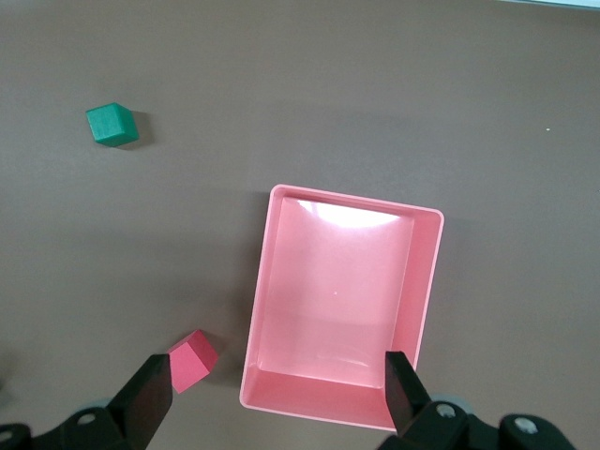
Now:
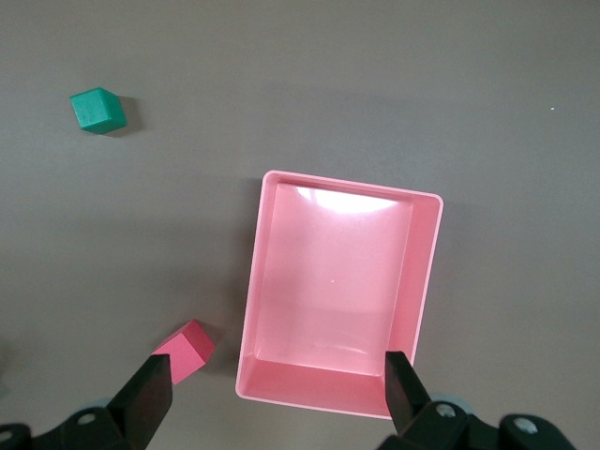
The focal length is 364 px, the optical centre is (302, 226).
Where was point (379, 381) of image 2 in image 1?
[380, 392]
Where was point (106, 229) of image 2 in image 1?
[115, 239]
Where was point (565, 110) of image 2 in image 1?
[561, 131]
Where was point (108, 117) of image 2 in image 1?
[121, 131]
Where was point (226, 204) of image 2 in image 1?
[233, 217]
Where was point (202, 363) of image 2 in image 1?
[207, 372]
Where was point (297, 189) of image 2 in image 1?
[302, 203]
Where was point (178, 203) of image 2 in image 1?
[186, 215]
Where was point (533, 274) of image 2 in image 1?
[532, 289]
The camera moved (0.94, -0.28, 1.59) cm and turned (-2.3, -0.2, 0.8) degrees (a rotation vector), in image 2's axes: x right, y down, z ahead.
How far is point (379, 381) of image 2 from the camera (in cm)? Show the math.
In image 1: (380, 392)
Lens distortion: small
Without the rotation = (380, 392) rotated by (2.3, 0.2, -0.8) degrees = (382, 374)
Disparity in y = 374 - 381 = -7 px, too small to triangulate
Depth by eye ≈ 58.9 cm
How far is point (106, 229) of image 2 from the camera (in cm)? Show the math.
In image 1: (115, 239)
Lens distortion: small
Without the rotation = (115, 239) rotated by (2.3, 0.2, -0.8) degrees = (117, 227)
Disparity in x = 117 - 106 = 11 px
Pixels from centre = 117 - 302 = -185 px
Depth = (focal length × move right - pixels from centre × move ahead) / disparity = (364 × 0.94 - (-185) × 1.59) / 11 = (342.16 - (-294.15)) / 11 = 636.31 / 11 = 57.8 cm
